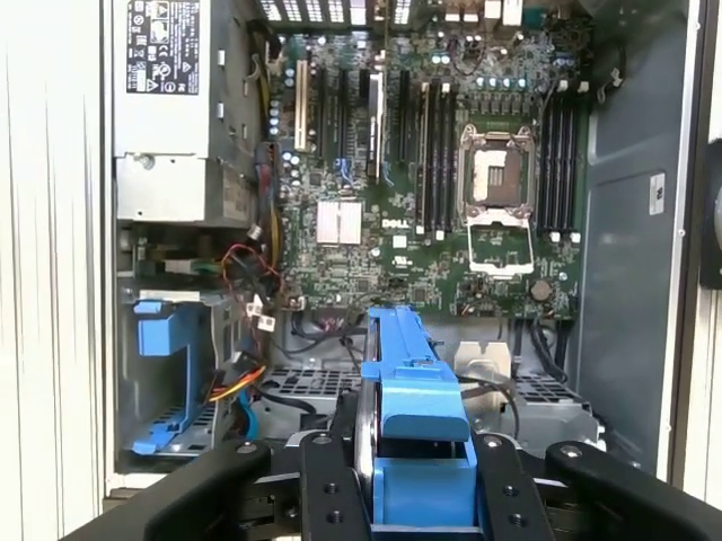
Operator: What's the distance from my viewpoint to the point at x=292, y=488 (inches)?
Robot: 3.7 inches
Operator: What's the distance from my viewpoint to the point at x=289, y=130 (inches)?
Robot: 17.5 inches
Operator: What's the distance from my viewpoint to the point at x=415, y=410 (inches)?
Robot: 3.7 inches
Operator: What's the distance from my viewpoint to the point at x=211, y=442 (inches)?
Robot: 13.5 inches
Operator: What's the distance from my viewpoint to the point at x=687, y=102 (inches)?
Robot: 12.0 inches
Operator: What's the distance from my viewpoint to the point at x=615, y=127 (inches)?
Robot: 16.0 inches
